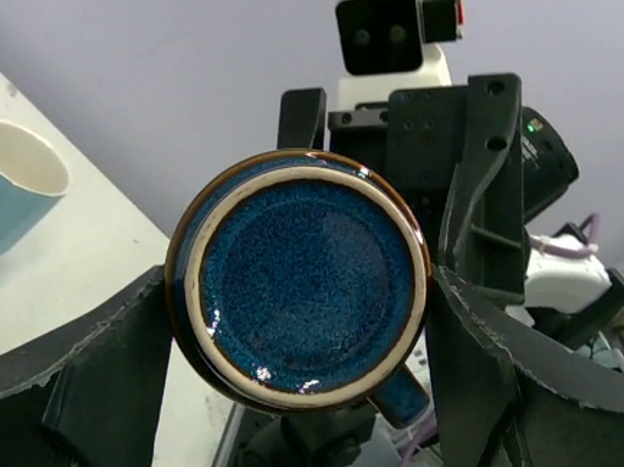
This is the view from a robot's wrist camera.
Relative to the dark blue mug at column 296, row 267, does the light blue mug at column 2, row 180 belong to the background or the foreground of the shot?
a) the foreground
b) the background
Answer: b) the background
To set a block down between the light blue mug at column 2, row 180 and the dark blue mug at column 296, row 267 in the image, which side of the light blue mug at column 2, row 180 should it go on, left or right?
a) right
b) left
Answer: a) right
In a depth map coloured red for near and blue for far, would the light blue mug at column 2, row 180 be redder than the dark blue mug at column 296, row 267?
a) yes
b) no
Answer: b) no
Someone behind the camera is looking at the dark blue mug at column 296, row 267. Which way should they turn their head to see the light blue mug at column 2, row 180, right or left?
a) left
b) right
Answer: a) left
